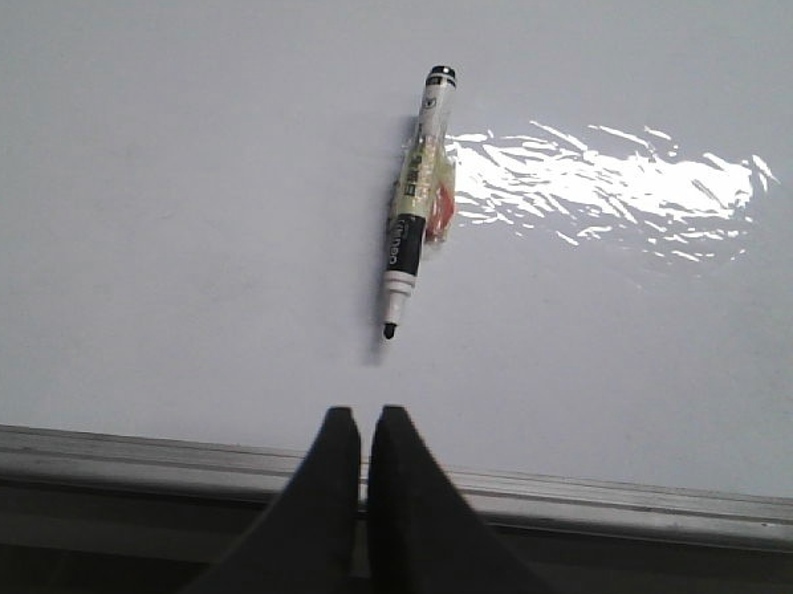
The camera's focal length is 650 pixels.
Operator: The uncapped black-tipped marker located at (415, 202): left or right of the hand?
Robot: Right
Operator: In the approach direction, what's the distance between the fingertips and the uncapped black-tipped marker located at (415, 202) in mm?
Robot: 194 mm
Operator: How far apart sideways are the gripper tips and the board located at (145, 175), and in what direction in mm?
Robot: Left 107 mm
